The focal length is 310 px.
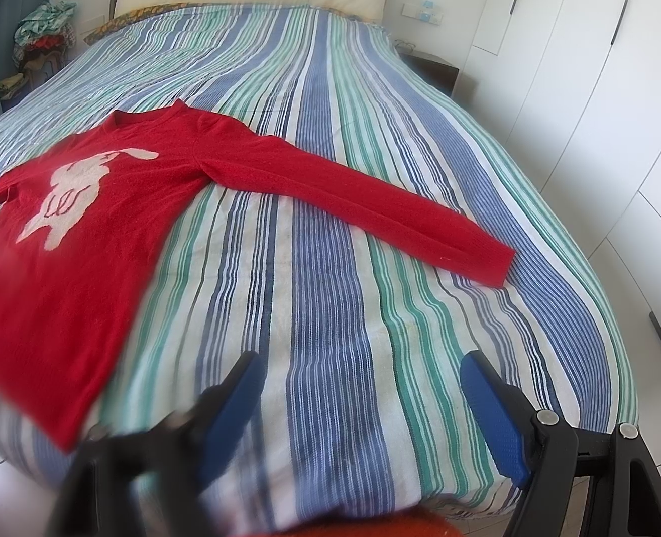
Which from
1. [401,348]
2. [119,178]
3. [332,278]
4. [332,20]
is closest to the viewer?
[401,348]

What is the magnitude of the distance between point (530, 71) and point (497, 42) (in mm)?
398

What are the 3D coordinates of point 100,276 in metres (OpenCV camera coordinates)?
(-0.196, 0.006, 0.209)

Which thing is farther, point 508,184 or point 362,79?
point 362,79

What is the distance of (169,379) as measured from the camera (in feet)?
0.551

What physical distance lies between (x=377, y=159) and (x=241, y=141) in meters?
0.178

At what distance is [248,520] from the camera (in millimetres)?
120

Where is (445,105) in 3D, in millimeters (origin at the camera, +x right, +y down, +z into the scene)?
(225, -332, 533)

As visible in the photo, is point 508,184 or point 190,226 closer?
point 190,226

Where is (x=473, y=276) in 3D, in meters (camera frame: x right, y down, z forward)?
(0.129, 0.007, 0.259)

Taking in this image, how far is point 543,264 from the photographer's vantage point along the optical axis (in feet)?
0.858

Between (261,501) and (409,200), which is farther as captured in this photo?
(409,200)

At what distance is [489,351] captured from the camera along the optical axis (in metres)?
0.197

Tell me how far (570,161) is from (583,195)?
143mm

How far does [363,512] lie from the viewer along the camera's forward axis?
0.126 meters

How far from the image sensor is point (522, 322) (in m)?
0.219

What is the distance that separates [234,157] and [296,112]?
18.2 centimetres

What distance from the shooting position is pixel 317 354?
7.69 inches

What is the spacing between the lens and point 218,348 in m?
0.190

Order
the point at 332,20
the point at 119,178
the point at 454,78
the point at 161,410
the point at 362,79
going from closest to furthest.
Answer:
the point at 161,410 < the point at 119,178 < the point at 362,79 < the point at 332,20 < the point at 454,78

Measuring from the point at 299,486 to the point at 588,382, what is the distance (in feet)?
0.770

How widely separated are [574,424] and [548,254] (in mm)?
182

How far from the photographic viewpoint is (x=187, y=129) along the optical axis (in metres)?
0.377
